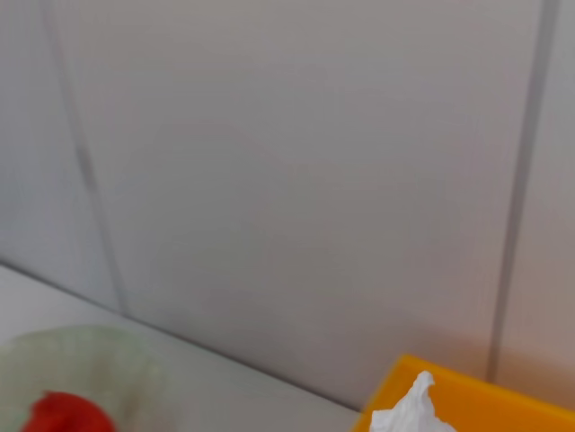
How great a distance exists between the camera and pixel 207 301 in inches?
22.39

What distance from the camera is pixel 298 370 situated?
1.792ft

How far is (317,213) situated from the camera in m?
0.440

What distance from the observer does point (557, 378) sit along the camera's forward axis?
0.401 m

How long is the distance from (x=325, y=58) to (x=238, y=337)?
317 millimetres

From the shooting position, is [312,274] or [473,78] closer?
[473,78]

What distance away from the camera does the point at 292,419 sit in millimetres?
511

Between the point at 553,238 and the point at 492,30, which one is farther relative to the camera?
the point at 553,238

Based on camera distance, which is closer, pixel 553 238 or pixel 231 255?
pixel 553 238

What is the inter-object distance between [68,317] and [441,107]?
1.663 ft

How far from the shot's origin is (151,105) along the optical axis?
0.474 metres

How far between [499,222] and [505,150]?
0.171ft

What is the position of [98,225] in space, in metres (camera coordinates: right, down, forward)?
(-0.214, 0.009, 0.600)

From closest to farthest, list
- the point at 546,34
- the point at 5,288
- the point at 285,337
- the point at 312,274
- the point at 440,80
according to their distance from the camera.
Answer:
1. the point at 546,34
2. the point at 440,80
3. the point at 312,274
4. the point at 285,337
5. the point at 5,288

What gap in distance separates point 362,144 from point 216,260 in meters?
0.211

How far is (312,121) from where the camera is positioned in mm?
401

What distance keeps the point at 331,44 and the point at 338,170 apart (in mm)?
92

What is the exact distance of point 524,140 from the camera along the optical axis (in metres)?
0.334

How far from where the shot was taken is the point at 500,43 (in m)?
0.313

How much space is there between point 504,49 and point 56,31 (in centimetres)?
37.6

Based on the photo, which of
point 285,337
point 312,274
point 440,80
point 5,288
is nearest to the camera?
point 440,80

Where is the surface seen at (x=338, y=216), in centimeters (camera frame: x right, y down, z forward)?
(3.6, 0.0, 43.1)

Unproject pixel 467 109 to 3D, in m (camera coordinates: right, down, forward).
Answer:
(0.108, -0.067, 0.341)
